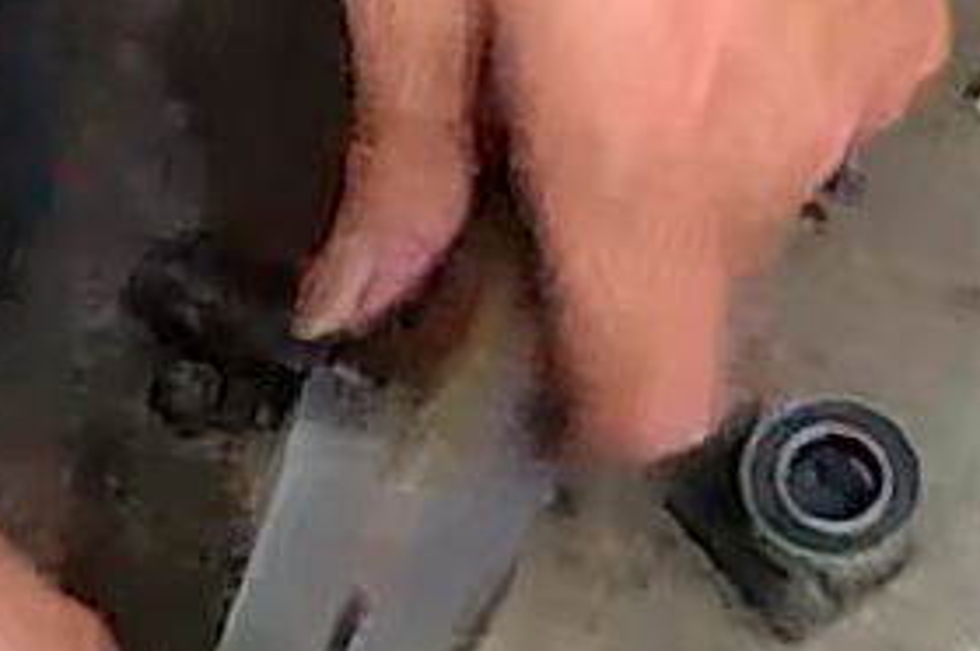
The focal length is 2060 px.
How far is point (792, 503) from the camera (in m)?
0.342
